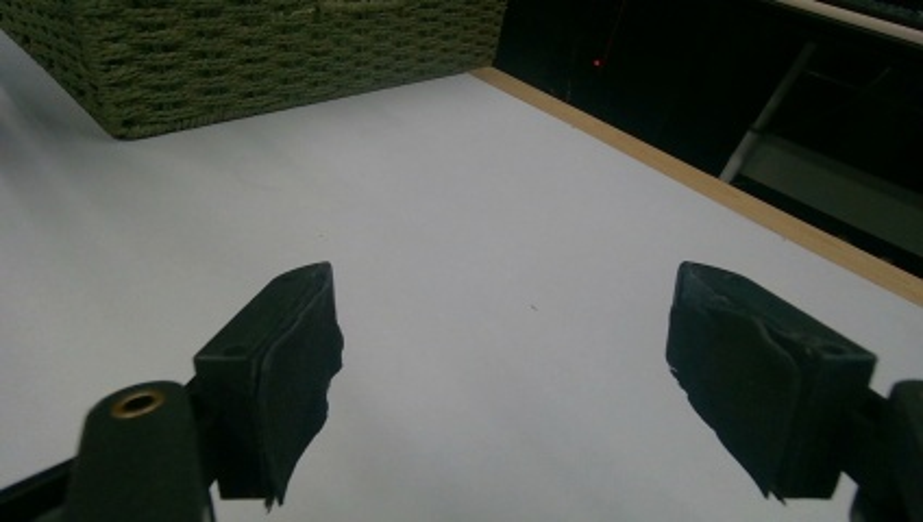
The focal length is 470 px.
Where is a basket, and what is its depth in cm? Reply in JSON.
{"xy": [168, 66], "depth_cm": 28.6}
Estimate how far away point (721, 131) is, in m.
1.44
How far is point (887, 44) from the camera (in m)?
0.83
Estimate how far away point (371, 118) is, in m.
0.37
